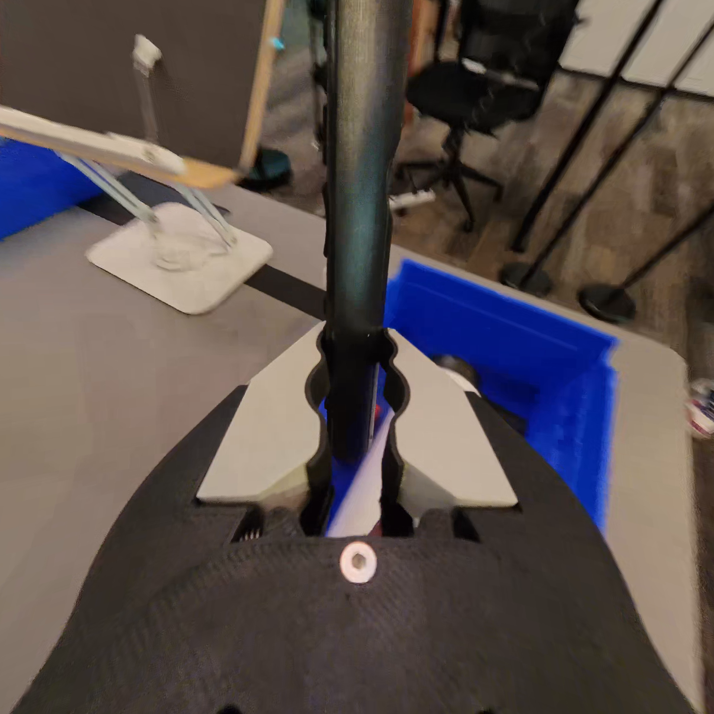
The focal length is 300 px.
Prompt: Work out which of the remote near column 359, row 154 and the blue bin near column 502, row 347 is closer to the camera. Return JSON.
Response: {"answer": "remote"}

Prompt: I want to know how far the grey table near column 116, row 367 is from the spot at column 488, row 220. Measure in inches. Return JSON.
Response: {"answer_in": 74.7}

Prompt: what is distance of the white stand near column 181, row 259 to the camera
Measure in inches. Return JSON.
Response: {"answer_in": 17.0}

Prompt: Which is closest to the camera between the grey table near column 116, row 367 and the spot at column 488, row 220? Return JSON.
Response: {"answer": "grey table near column 116, row 367"}

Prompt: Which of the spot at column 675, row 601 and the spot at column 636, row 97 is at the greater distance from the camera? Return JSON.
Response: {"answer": "spot at column 636, row 97"}

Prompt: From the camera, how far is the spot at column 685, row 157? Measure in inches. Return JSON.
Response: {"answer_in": 86.7}

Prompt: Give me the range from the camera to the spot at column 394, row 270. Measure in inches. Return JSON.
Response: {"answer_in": 17.6}

